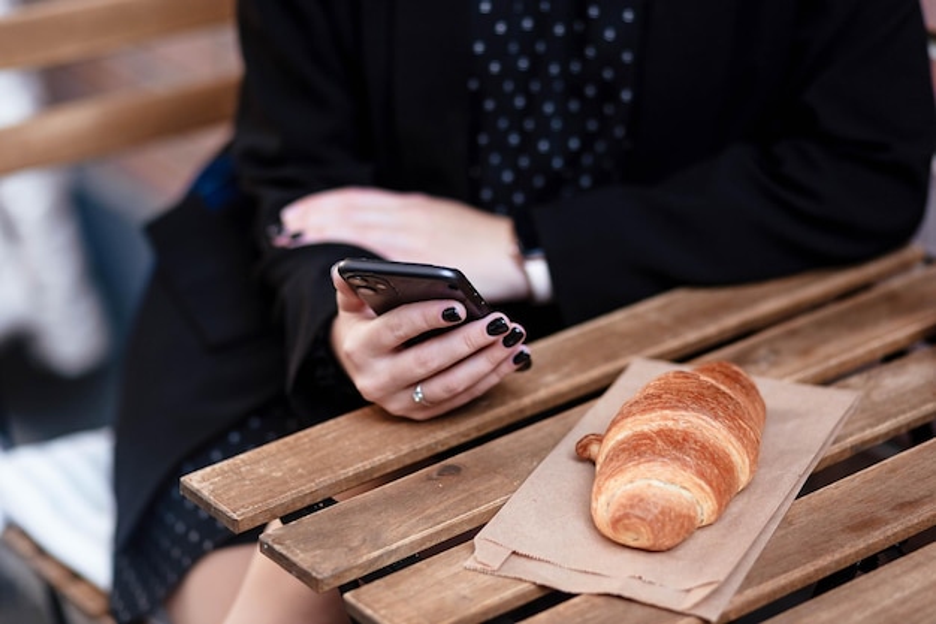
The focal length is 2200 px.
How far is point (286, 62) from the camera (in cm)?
191.0
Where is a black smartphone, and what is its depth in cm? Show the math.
Location: (410, 285)
Opposite edges: (338, 273), (489, 306)
Apparent span = √((489 − 338)² + (306 − 273)²) = 155 px
Physical span ≈ 10.5 cm
Distance from the camera = focal length × physical span / apparent span = 2200 × 10.5 / 155 = 149.0 cm
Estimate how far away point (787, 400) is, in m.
1.58
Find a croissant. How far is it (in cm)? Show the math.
Location: (675, 455)
Opposite edges: (603, 533), (748, 377)
Apparent span = √((748 − 603)² + (533 − 377)²) = 213 px
Physical span ≈ 13.8 cm
Distance from the camera = focal length × physical span / apparent span = 2200 × 13.8 / 213 = 142.5 cm
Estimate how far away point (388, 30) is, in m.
1.87
